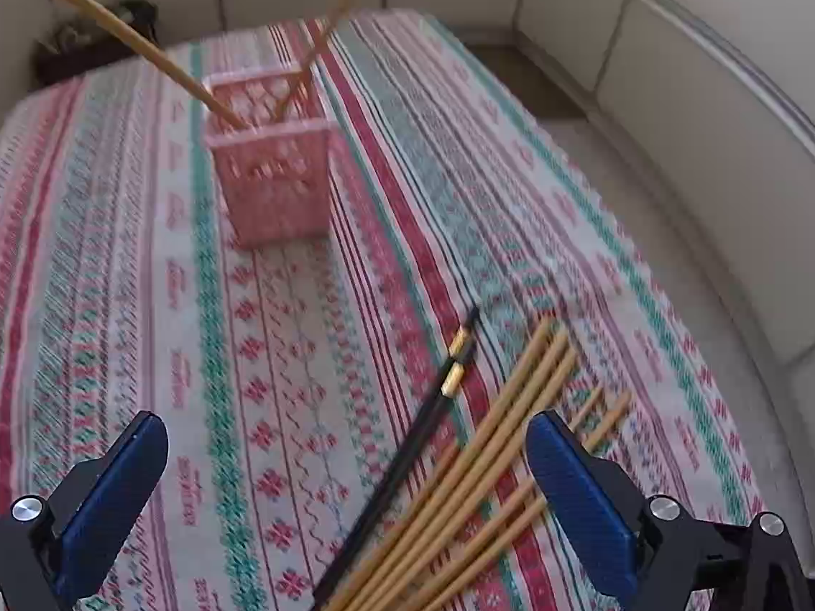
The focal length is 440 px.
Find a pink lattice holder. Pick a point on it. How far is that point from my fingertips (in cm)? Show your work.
Where the fingertips would meet: at (348, 409), depth ~ 13.1 cm
Pink lattice holder: at (271, 169), depth ~ 24.2 cm
Forward = object depth - fingertip depth = 24.2 - 13.1 = 11.1 cm
Right of the fingertips ~ -4.4 cm
Down from the fingertips ~ -10.5 cm
Total distance = sqrt(forward**2 + right**2 + down**2) = sqrt(11.1**2 + (-4.4)**2 + (-10.5)**2) = 15.9 cm
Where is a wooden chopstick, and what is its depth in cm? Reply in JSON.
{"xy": [175, 72], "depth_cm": 20.3}
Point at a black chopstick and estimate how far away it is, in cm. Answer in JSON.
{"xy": [435, 406], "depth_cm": 24.1}
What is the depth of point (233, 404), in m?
0.243
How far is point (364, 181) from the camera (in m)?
0.341
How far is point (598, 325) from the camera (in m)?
0.268
